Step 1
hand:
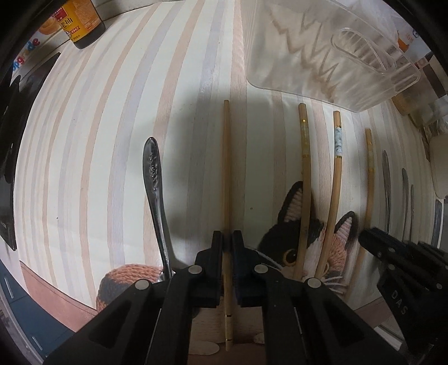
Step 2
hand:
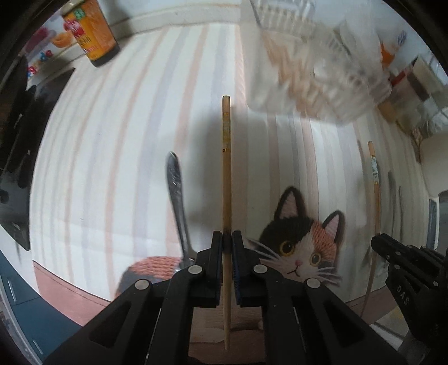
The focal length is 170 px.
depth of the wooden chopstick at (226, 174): 127 mm
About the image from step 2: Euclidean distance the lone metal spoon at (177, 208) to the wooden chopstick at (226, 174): 67 mm
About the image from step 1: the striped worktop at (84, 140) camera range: 124 mm
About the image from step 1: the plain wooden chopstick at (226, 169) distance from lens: 130 mm
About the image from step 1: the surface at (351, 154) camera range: 139 mm
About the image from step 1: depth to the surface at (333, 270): 127 mm
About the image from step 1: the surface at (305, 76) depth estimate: 112 mm
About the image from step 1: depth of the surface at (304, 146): 136 mm
